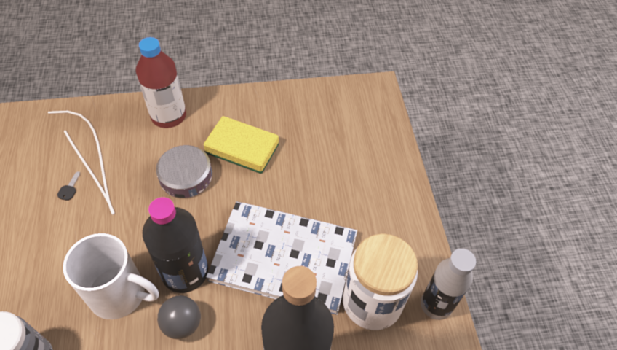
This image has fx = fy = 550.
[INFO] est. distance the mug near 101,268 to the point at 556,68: 1.71 meters
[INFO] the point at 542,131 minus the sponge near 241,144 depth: 0.86 meters
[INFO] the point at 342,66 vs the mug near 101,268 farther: the point at 342,66
